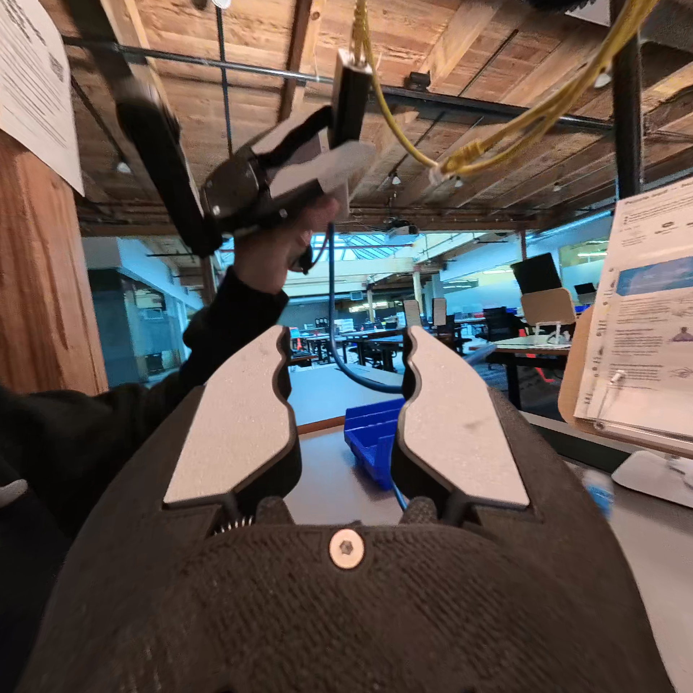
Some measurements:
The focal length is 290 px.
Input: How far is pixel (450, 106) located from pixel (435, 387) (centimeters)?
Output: 373.9
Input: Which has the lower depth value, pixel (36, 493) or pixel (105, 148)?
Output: pixel (36, 493)
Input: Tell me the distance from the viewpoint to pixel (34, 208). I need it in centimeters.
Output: 61.8
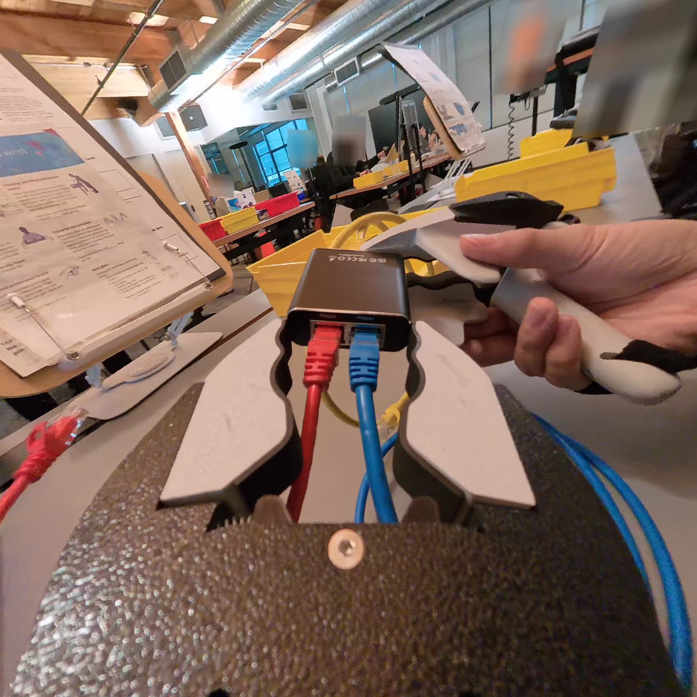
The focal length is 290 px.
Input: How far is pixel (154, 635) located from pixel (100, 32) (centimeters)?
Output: 675.3
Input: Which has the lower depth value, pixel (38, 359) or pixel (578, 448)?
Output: pixel (578, 448)
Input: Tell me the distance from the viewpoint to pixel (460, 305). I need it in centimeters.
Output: 19.1
